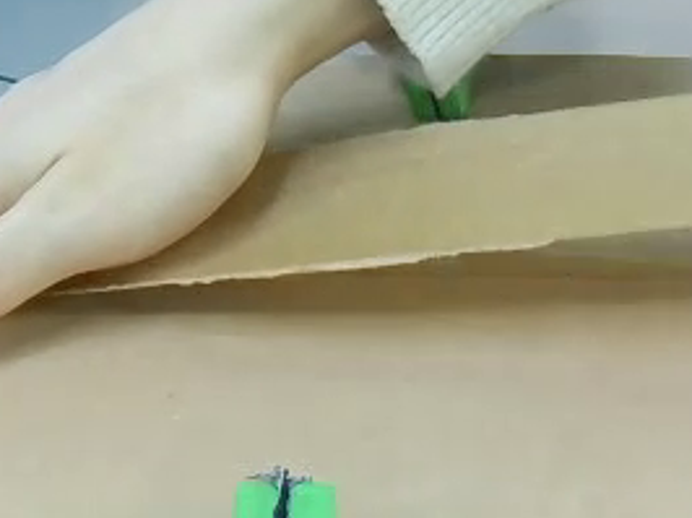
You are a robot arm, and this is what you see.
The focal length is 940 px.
Of the pair pixel (479, 363) and pixel (545, 16), the one farther out is pixel (545, 16).
The range from the camera to pixel (139, 272) is 22 centimeters.
The photo places pixel (576, 318) at a depth of 21 centimeters.
Taking depth into account, pixel (625, 24) and pixel (479, 363) are 44 centimeters apart.
